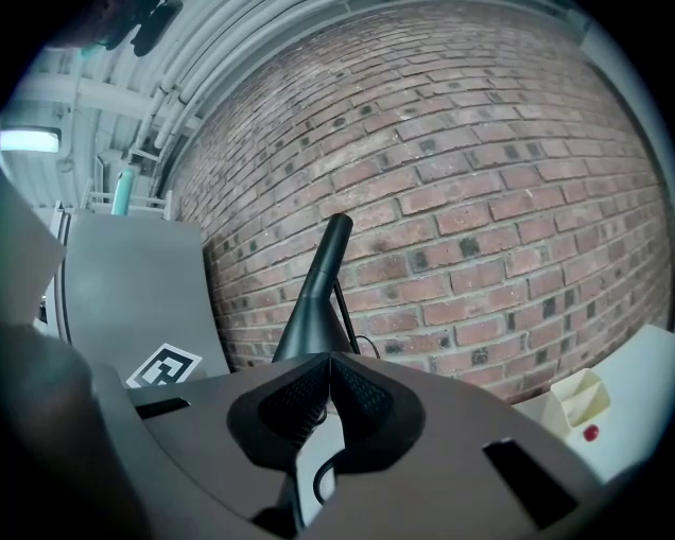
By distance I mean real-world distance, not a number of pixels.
The straight-line distance between the spot at pixel x=408, y=140 and the spot at pixel x=336, y=281 is 0.349 m.
Between the spot at pixel x=415, y=243 and the spot at pixel x=336, y=281, the one that comes first in depth is the spot at pixel x=336, y=281.
In the depth comparison of the spot at pixel x=324, y=299 and the spot at pixel x=408, y=140, the closer one is the spot at pixel x=324, y=299.
From where the picture was taken, the spot at pixel x=433, y=350 is about 0.291 m away.
The distance from the camera to the spot at pixel x=366, y=315 is 0.345 m.
